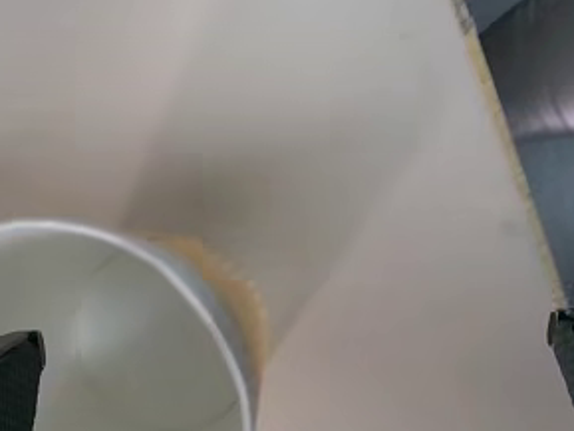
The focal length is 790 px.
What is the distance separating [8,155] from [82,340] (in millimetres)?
59

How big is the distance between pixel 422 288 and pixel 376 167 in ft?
0.12

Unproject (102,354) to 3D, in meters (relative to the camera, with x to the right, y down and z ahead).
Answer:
(-0.054, 0.040, 0.222)

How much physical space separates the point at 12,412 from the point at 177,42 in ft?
0.48

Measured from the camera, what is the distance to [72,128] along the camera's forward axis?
8.81 inches

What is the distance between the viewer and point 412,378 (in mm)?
220

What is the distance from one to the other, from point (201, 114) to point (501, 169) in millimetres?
82

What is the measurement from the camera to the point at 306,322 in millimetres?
222

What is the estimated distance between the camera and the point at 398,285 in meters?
0.22

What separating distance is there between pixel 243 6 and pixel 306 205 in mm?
57

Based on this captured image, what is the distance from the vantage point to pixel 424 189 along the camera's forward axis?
0.707 ft

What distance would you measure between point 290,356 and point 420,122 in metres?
0.07

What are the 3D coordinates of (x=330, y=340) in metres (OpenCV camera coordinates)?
(0.012, 0.035, 0.222)

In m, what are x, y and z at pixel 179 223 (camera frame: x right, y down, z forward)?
(-0.031, 0.002, 0.223)

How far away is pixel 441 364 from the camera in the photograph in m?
0.22

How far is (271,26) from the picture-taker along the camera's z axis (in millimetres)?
215

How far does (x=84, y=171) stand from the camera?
0.737 ft

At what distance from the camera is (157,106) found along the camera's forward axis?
0.22m
